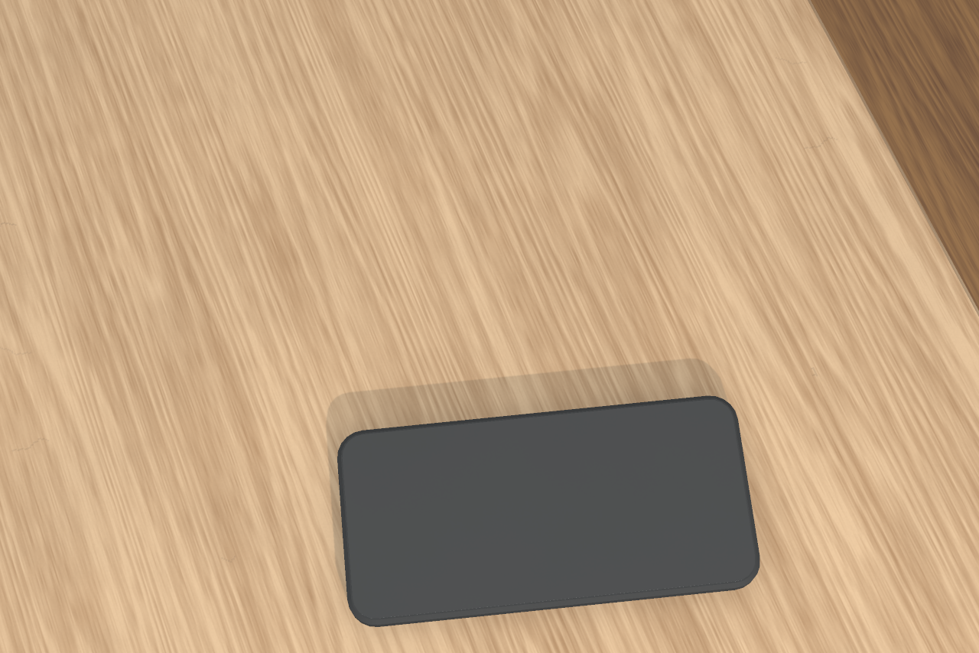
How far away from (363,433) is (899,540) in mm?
193

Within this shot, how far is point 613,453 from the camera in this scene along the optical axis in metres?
0.548

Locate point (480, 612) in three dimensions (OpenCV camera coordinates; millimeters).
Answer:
(-3, 98, 532)

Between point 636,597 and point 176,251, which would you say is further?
point 176,251

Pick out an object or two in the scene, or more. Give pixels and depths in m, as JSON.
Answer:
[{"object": "phone", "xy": [545, 511], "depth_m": 0.542}]

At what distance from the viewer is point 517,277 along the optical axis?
1.900ft

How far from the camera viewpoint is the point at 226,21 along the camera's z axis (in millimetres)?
616

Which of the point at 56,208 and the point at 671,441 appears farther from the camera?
the point at 56,208

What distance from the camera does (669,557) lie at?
53.6cm

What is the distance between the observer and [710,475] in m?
0.545

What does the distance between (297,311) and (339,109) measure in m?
0.084

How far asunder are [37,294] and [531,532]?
205 mm

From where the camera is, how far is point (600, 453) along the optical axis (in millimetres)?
548

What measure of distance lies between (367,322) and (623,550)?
12.6 centimetres

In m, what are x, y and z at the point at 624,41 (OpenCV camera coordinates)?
(0.053, -0.112, 0.611)

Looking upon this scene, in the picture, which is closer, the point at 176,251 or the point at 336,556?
the point at 336,556

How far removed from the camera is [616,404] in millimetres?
556

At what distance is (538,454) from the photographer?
0.548 metres
